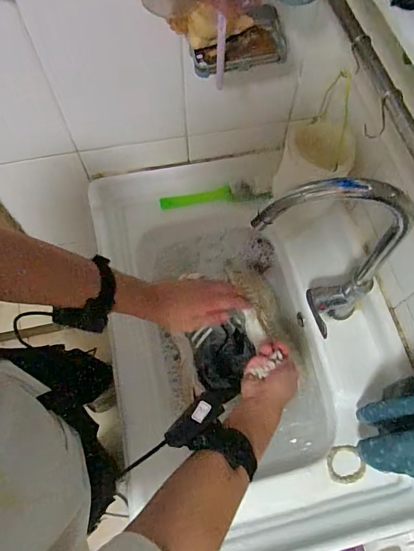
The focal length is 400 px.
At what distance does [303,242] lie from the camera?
0.778m

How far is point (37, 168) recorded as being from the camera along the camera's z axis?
72.7 centimetres

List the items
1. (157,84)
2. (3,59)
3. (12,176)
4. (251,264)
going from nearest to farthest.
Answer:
1. (3,59)
2. (157,84)
3. (12,176)
4. (251,264)

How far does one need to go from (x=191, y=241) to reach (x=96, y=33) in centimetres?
39.0

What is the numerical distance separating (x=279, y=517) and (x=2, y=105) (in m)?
0.752

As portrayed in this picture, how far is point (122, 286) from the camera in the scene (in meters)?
0.520

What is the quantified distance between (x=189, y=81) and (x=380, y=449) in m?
0.618

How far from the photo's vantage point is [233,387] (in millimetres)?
660

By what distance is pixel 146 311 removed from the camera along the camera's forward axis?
1.778 feet

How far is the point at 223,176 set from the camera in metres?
0.798

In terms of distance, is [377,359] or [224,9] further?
[377,359]

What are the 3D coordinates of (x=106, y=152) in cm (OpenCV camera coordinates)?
(-18.5, -22.7, 74.0)

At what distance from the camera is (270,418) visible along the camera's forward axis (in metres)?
0.484

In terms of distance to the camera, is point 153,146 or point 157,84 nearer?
point 157,84

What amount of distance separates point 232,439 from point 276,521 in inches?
9.60

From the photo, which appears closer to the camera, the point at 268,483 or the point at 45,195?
the point at 268,483

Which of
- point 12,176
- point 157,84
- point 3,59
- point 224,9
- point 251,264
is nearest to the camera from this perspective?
point 224,9

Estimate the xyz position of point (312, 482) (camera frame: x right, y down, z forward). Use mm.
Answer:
(164, 320, 607)

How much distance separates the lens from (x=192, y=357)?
675 millimetres

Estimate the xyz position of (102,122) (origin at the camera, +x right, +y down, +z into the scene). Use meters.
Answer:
(-0.180, -0.263, 0.694)

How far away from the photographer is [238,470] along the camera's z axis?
412mm

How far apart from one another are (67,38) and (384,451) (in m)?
0.699

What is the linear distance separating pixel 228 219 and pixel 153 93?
270 mm
